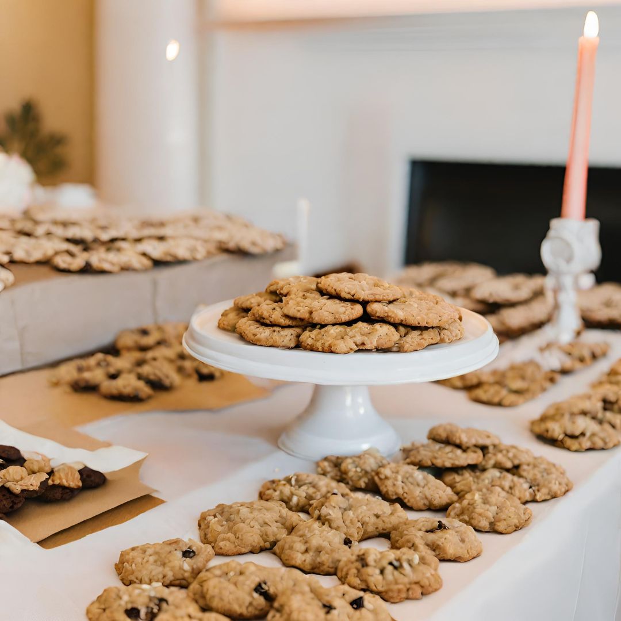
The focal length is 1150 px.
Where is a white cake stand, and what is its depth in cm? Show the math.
Pixel: (340, 380)
Opposite edges: (186, 348), (491, 360)
Size in the image = √((491 − 186)² + (360 − 348)²) = 305 px
Physical size ≈ 27.5 cm
Depth = focal length × physical size / size in the image = 1150 × 27.5 / 305 = 103.7 cm
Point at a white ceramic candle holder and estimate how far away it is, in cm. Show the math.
Pixel: (569, 269)
Opposite edges: (562, 342), (573, 219)
Size in the image = √((573 − 562)² + (342 − 219)²) = 123 px
Physical size ≈ 14.7 cm
Depth = focal length × physical size / size in the image = 1150 × 14.7 / 123 = 137.4 cm
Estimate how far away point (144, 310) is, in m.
1.42
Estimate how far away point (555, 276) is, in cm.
138.8
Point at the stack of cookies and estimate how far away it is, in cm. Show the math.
Pixel: (342, 315)
Opposite edges: (223, 313), (460, 318)
Size in the image = √((460 − 223)² + (318 − 313)²) = 237 px
Physical size ≈ 20.9 cm
Depth = focal length × physical size / size in the image = 1150 × 20.9 / 237 = 101.4 cm
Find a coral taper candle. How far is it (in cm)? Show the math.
Pixel: (581, 122)
Opposite edges: (572, 217), (590, 10)
Size in the image = √((590 − 572)² + (217 − 10)²) = 208 px
Physical size ≈ 23.5 cm
Depth = focal length × physical size / size in the image = 1150 × 23.5 / 208 = 129.9 cm
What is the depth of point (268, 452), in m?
1.10
